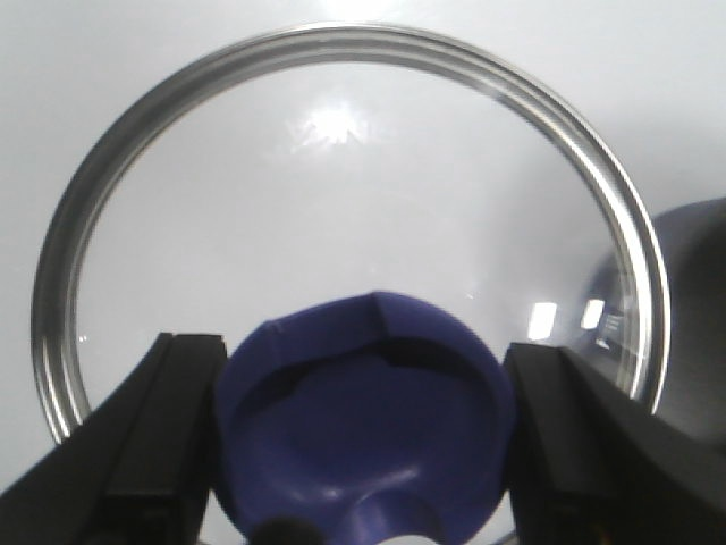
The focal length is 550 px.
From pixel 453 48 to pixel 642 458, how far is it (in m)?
0.121

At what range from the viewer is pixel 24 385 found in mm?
307

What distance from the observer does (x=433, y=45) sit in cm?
15.9

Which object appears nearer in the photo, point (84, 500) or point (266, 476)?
point (84, 500)

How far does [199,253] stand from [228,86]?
0.162 m

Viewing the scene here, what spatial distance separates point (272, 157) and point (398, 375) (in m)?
0.230

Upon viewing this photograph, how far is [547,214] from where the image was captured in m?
0.300

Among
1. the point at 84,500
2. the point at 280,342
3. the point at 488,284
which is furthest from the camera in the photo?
the point at 488,284

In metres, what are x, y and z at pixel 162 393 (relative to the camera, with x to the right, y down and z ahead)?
(-0.031, 0.022, 0.086)

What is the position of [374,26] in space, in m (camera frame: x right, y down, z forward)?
(0.003, -0.063, 0.159)

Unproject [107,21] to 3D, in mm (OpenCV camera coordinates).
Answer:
(-142, -125, 311)

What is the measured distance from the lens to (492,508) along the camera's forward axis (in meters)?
0.097

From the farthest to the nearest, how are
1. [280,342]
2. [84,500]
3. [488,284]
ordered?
[488,284] > [280,342] > [84,500]

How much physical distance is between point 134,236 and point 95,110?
73 mm

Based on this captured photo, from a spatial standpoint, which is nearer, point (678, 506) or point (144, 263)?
point (678, 506)

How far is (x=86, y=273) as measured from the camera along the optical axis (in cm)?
30.8

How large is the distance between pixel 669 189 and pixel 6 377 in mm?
372

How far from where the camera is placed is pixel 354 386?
9.5cm

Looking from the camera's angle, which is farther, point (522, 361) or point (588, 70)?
point (588, 70)

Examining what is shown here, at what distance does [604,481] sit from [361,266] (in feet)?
0.750

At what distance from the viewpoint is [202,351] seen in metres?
0.097

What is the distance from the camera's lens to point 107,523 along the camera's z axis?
70mm

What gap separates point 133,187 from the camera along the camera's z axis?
1.010 ft
